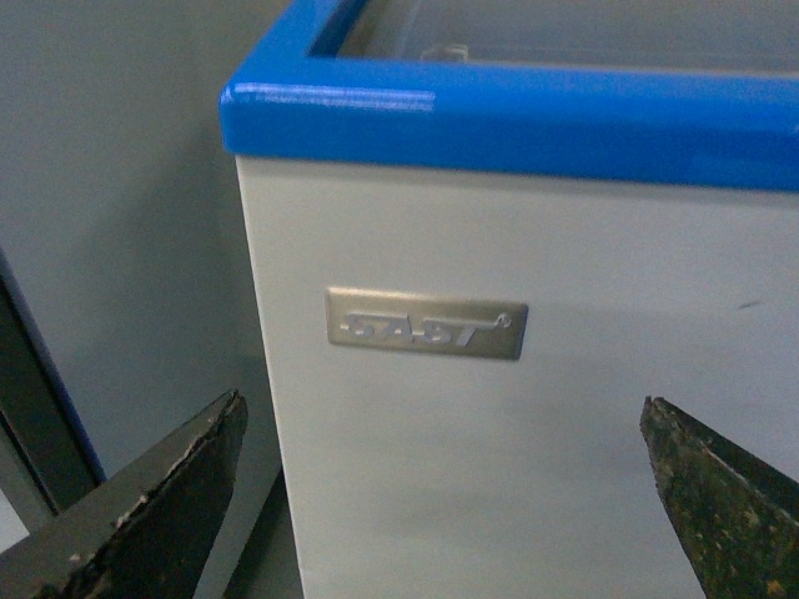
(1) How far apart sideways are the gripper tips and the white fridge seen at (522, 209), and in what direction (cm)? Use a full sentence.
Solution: The horizontal offset in the image from the tool tip to the white fridge seen at (522, 209) is 3.4 cm right.
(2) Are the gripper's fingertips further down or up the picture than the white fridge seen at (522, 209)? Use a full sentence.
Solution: The gripper's fingertips are further down in the picture.
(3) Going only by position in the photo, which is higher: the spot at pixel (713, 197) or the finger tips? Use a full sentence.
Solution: The spot at pixel (713, 197) is higher in the photo.
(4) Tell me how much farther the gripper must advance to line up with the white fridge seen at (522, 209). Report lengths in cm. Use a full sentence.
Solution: Along where the gripper points, the separation between its tips and the white fridge seen at (522, 209) is 9.0 cm.
